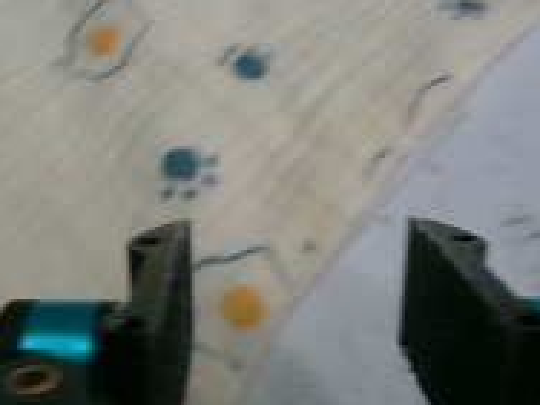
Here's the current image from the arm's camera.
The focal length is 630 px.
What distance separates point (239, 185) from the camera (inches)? 6.5 inches
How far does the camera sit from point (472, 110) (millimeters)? 185 millimeters
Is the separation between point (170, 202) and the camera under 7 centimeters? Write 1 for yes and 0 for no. 0
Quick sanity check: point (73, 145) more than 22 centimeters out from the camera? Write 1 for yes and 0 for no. 0
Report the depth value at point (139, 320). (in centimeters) 7.4 centimeters
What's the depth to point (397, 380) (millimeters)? 134 millimeters
